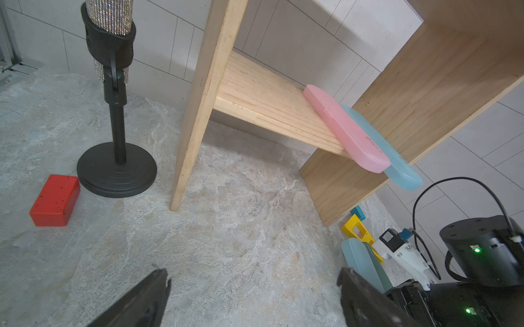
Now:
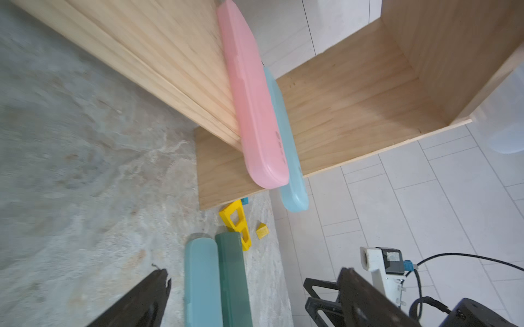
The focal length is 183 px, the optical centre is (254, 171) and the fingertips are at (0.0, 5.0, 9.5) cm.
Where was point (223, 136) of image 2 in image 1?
[334, 150]
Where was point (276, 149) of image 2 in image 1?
[371, 146]
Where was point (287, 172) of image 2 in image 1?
[387, 157]
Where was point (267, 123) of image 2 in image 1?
[357, 132]
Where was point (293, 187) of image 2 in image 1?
[398, 168]
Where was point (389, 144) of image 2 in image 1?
[486, 101]
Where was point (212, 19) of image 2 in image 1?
[303, 99]
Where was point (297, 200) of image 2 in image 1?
[407, 176]
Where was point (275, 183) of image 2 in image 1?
[381, 165]
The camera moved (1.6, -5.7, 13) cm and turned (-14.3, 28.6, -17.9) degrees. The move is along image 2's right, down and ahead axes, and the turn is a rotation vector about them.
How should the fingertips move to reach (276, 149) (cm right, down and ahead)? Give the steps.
Match in image 1: (371, 146)
Lens distortion: small
With the camera's turn undone = (371, 146) rotated by (14.3, -28.6, 17.9) degrees = (278, 125)
Parallax in y = 125 − 149 = -24 px
Pixels from centre = 125 − 171 = -46 px
Depth = (focal length × move down − pixels from centre × move ahead) / parallax = (183 × (-5.7) − (-46) × 13) / (-24) = (-1043.1 − (-598)) / (-24) = -445.1 / (-24) = 18.5 cm
Right of the camera ≈ 2.2 cm
Down from the camera ≈ -2.0 cm
From the fingertips = (right, down, depth) − fingertips = (2.2, -2.0, 18.5) − (0.0, 5.0, 9.5) = (2.2, -7.0, 9.0) cm
Between the fingers? no
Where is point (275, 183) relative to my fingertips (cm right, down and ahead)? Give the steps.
Match in image 1: (381, 165)
Lens distortion: small
With the camera's turn undone = (381, 165) rotated by (14.3, -28.6, 17.9) degrees = (279, 144)
Parallax in y = 144 − 183 = -39 px
Pixels from centre = 144 − 171 = -27 px
Depth = (focal length × move down − pixels from centre × move ahead) / parallax = (183 × (-5.7) − (-27) × 13) / (-39) = (-1043.1 − (-351)) / (-39) = -692.1 / (-39) = 17.7 cm
Right of the camera = (x − centre x) × depth / focal length = (275 − 254) × 17.7 / 183 = 2.0 cm
Down from the camera = (y − centre y) × depth / focal length = (183 − 171) × 17.7 / 183 = 1.2 cm
From the fingertips = (right, down, depth) − fingertips = (2.0, 1.2, 17.7) − (0.0, 5.0, 9.5) = (2.0, -3.8, 8.2) cm
Between the fingers? no
